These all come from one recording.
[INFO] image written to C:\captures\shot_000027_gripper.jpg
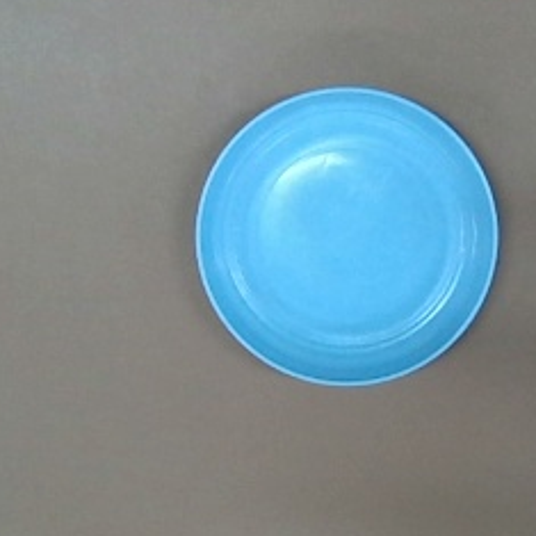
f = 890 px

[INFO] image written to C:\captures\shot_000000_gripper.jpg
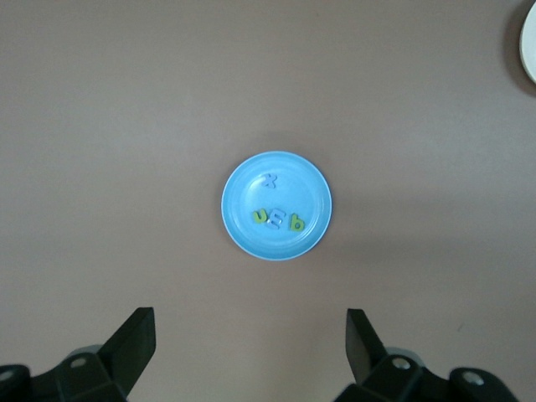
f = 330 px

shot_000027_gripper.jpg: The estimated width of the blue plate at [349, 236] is 20.1 centimetres.
